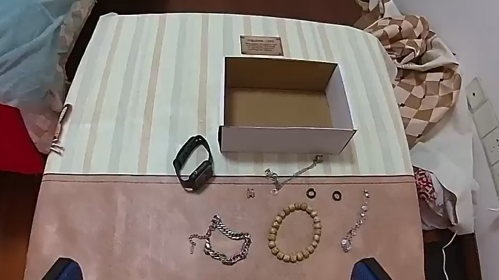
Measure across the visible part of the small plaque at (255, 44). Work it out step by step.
Physical size ≈ 7.6 cm
Edge pixels: (240, 44), (282, 46)
Size in the image = √((282 − 240)² + (46 − 44)²) = 42 px
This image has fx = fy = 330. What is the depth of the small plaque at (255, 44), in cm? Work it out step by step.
Distance = focal length × physical size / size in the image = 330 × 7.6 / 42 = 59.7 cm
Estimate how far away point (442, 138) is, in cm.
80.3
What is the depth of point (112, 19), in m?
0.60
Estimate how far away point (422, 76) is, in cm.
82.4
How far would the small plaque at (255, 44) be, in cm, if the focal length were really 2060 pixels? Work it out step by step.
Distance = focal length × physical size / size in the image = 2060 × 7.6 / 42 = 372.8 cm
